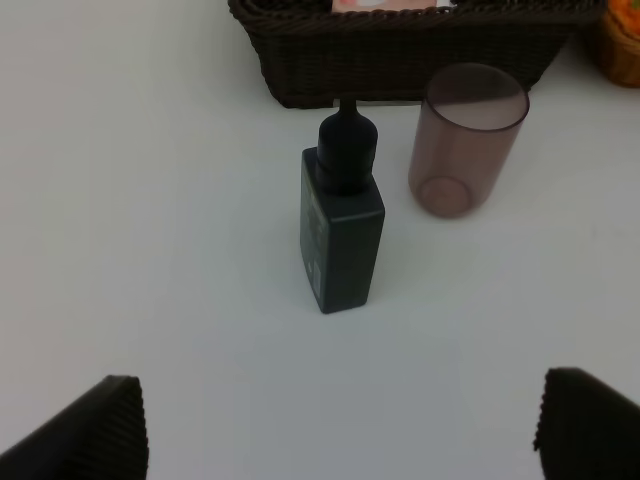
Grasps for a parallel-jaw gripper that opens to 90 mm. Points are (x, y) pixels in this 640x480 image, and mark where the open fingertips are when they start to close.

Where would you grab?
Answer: [[402, 115], [530, 150]]

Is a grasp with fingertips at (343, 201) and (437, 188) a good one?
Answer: No

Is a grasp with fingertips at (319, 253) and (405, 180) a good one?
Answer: No

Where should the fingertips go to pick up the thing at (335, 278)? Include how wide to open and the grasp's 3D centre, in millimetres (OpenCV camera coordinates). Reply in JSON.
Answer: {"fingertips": [[299, 176], [391, 161]], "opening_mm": 54, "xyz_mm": [12, -42, 342]}

